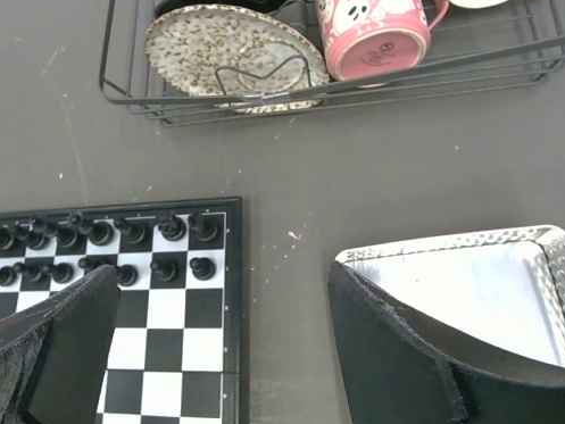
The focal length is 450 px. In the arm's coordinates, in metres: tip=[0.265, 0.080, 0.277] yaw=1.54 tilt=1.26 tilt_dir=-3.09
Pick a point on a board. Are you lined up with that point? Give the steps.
Board: at (171, 410)
Where the gripper would land if lowered vertically: (302, 344)
Offset right in the picture: about -0.111 m
Offset up in the picture: about -0.053 m
Picture right, in the arm's axes = (cos(yaw), sin(yaw)) = (cos(1.54), sin(1.54)) = (0.031, 1.000)
Picture up, in the arm's axes = (-sin(yaw), cos(yaw)) = (-1.000, 0.031)
Move = offset right * picture right + offset up * picture up = -0.111 * (0.031, 1.000) + (-0.053) * (-1.000, 0.031) = (0.050, -0.113) m
Goal = tip + move = (0.265, 0.080) + (0.050, -0.113) = (0.315, -0.033) m
Length of the move = sqrt(0.050^2 + (-0.113)^2) = 0.124 m
Lined up (within 0.02 m)? 0.124 >= 0.02, so no
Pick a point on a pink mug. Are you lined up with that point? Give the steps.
Pink mug: at (373, 21)
Where the gripper would land if lowered vertically: (302, 344)
Offset right in the picture: about 0.080 m
Offset up in the picture: about 0.229 m
Picture right, in the arm's axes = (cos(yaw), sin(yaw)) = (cos(1.54), sin(1.54)) = (0.031, 1.000)
Picture up, in the arm's axes = (-sin(yaw), cos(yaw)) = (-1.000, 0.031)
Move = offset right * picture right + offset up * picture up = 0.080 * (0.031, 1.000) + 0.229 * (-1.000, 0.031) = (-0.227, 0.087) m
Goal = tip + move = (0.265, 0.080) + (-0.227, 0.087) = (0.038, 0.167) m
Length of the move = sqrt((-0.227)^2 + 0.087^2) = 0.243 m
Lined up (within 0.02 m)? 0.243 >= 0.02, so no
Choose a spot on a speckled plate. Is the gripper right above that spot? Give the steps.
Speckled plate: at (198, 44)
Where the gripper would land if lowered vertically: (302, 344)
Offset right in the picture: about -0.067 m
Offset up in the picture: about 0.248 m
Picture right, in the arm's axes = (cos(yaw), sin(yaw)) = (cos(1.54), sin(1.54)) = (0.031, 1.000)
Picture up, in the arm's axes = (-sin(yaw), cos(yaw)) = (-1.000, 0.031)
Move = offset right * picture right + offset up * picture up = -0.067 * (0.031, 1.000) + 0.248 * (-1.000, 0.031) = (-0.250, -0.059) m
Goal = tip + move = (0.265, 0.080) + (-0.250, -0.059) = (0.015, 0.021) m
Length of the move = sqrt((-0.250)^2 + (-0.059)^2) = 0.257 m
Lined up (within 0.02 m)? 0.257 >= 0.02, so no
